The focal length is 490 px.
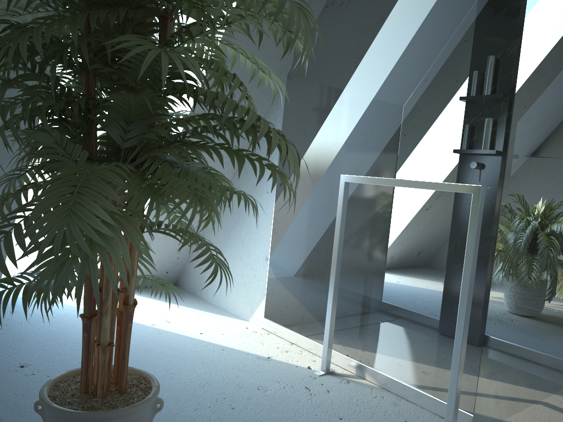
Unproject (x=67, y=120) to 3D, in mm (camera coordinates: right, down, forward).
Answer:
(-496, -210, 1130)

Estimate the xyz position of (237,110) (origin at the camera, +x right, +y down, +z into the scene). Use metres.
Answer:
(-0.10, -0.22, 1.07)

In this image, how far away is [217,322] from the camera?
8.80 ft

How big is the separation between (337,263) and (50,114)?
1302 millimetres

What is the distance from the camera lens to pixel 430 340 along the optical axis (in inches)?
72.9

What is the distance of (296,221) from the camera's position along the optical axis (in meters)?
2.46

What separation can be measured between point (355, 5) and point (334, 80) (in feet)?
1.10

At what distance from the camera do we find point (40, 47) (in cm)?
90

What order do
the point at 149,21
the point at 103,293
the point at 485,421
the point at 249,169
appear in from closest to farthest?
the point at 103,293
the point at 149,21
the point at 485,421
the point at 249,169

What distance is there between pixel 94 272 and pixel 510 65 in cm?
151

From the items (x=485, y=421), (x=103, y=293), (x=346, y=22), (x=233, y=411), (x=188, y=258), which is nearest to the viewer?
(x=103, y=293)

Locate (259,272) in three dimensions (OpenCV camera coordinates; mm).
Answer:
(-123, 338, 2687)

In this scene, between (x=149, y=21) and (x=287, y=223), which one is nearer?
(x=149, y=21)

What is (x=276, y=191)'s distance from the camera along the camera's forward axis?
2594mm

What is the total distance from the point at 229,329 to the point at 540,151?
187 centimetres

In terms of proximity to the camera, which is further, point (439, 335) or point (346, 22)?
point (346, 22)

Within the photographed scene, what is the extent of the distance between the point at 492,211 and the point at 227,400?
1.16 m

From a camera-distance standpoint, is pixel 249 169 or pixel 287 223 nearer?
pixel 287 223

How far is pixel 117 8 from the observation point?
104 cm

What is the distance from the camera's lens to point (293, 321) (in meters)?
2.46

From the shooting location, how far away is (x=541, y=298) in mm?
2500

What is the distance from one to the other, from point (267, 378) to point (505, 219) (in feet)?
5.16

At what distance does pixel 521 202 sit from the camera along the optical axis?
102 inches
